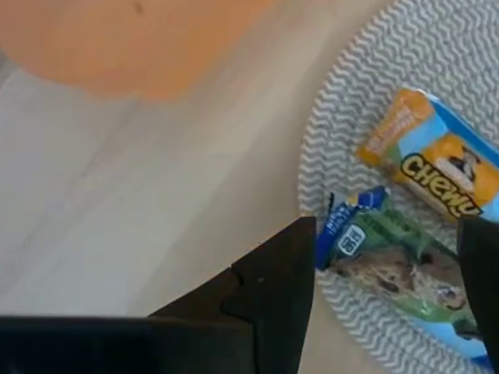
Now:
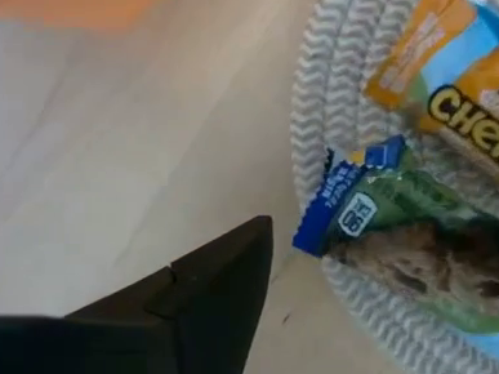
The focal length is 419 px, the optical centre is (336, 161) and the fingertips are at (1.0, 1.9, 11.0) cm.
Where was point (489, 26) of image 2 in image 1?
[442, 118]
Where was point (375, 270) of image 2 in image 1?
[363, 278]
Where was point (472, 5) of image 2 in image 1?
[430, 103]
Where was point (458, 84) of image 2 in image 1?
[422, 153]
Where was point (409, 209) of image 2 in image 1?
[387, 236]
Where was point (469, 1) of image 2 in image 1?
[428, 100]
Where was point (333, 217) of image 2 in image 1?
[334, 241]
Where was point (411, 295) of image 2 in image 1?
[388, 295]
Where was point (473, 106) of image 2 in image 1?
[431, 167]
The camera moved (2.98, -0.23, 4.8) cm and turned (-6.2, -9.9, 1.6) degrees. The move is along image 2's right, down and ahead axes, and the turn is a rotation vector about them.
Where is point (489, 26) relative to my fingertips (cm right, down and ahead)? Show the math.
In image 1: (442, 118)
Lens distortion: small
Without the rotation = (442, 118) rotated by (6.2, 9.9, -1.6) degrees = (524, 63)
Shift in y = 63 - 26 = 37 px
Pixels from centre = 63 - 161 = -98 px
Depth = (focal length · move down - pixels from centre · move ahead) / shift = (419 · (-0.23) - (-98) · 4.8) / 37 = (-96.37 - (-470.4)) / 37 = 374.03 / 37 = 10.1 cm
Right of the camera = (x - centre x) · depth / focal length = (489 - 336) · 10.1 / 419 = 3.7 cm
Down from the camera = (y - centre y) · depth / focal length = (26 - 161) · 10.1 / 419 = -3.3 cm
Offset = (right, down, depth) - fingertips = (3.7, -3.3, 10.1) - (1.0, 1.9, 11.0) = (2.7, -5.2, -0.9) cm
Is that point where the fingertips would close? no
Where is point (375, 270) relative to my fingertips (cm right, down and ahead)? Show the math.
In image 1: (363, 278)
Lens distortion: small
Without the rotation = (363, 278) rotated by (6.2, 9.9, -1.6) degrees = (438, 231)
Shift in x = 438 - 375 = 63 px
Pixels from centre = 438 - 336 = 102 px
Depth = (focal length · move right - pixels from centre · move ahead) / shift = (419 · 2.98 - 102 · 4.8) / 63 = (1248.62 - 489.6) / 63 = 759.02 / 63 = 12.0 cm
Right of the camera = (x - centre x) · depth / focal length = (375 - 336) · 12.0 / 419 = 1.1 cm
Down from the camera = (y - centre y) · depth / focal length = (270 - 161) · 12.0 / 419 = 3.1 cm
Offset = (right, down, depth) - fingertips = (1.1, 3.1, 12.0) - (1.0, 1.9, 11.0) = (0.1, 1.2, 1.0) cm
Is that point where the fingertips would close? maybe
